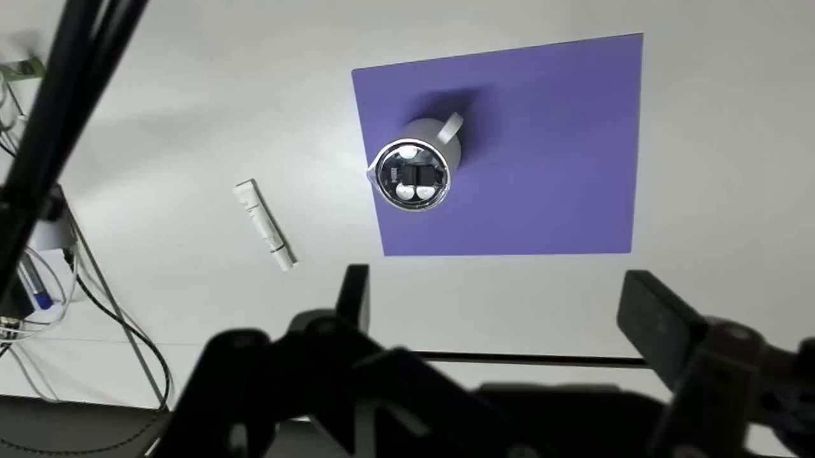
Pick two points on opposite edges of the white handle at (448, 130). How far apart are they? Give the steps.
Physical span ≈ 3.7 cm
Endpoints: (440, 142), (460, 115)
Apparent span = √((460 - 440)² + (142 - 115)²) = 34 px
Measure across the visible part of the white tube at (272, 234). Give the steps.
Physical span ≈ 14.7 cm
Endpoints: (241, 182), (292, 266)
Apparent span = √((292 - 241)² + (266 - 182)²) = 98 px
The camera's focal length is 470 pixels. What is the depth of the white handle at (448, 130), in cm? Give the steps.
Distance from the camera = focal length · physical span / apparent span = 470 · 3.7 / 34 = 51.1 cm
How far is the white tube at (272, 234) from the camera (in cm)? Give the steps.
Distance from the camera = focal length · physical span / apparent span = 470 · 14.7 / 98 = 70.5 cm
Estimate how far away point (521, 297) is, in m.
0.67
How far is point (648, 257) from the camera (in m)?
0.60
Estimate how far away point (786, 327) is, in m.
0.61
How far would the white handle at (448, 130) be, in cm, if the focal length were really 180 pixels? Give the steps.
Distance from the camera = focal length · physical span / apparent span = 180 · 3.7 / 34 = 19.6 cm
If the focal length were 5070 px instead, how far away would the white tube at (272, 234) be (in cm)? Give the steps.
Distance from the camera = focal length · physical span / apparent span = 5070 · 14.7 / 98 = 760.5 cm
